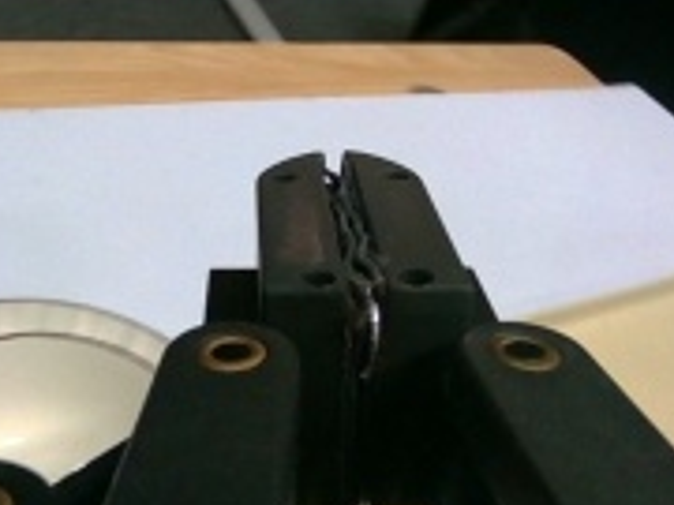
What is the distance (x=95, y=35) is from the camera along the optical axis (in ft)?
5.35

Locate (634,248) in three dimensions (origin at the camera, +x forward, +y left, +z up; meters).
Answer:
(0.604, -0.210, 0.004)

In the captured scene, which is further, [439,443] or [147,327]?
[147,327]

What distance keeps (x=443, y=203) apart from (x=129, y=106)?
21.6cm

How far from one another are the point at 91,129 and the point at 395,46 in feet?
1.15

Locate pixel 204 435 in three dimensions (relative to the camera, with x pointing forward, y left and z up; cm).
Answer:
(6.3, 1.0, -1.4)

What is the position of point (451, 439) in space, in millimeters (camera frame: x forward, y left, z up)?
(85, -11, -19)

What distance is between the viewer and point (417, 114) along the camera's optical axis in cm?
62.3

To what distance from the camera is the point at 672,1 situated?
1.35m

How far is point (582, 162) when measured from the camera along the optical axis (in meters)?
0.67

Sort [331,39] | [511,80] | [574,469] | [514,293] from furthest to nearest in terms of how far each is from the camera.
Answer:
[331,39], [511,80], [514,293], [574,469]

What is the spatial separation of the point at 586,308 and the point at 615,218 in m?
0.14

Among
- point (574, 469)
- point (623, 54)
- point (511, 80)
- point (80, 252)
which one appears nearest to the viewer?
point (574, 469)

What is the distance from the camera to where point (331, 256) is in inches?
3.49

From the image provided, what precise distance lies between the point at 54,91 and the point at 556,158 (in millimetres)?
387

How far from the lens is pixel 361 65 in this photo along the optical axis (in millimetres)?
684

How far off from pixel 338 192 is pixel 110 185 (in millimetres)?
352

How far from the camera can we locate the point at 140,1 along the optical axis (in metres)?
1.79

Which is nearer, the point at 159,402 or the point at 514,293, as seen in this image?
the point at 159,402

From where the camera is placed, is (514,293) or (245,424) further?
(514,293)

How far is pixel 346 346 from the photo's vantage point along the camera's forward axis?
83 millimetres

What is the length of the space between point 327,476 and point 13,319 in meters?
0.26

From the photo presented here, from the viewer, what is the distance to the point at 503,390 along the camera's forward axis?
7.1 cm
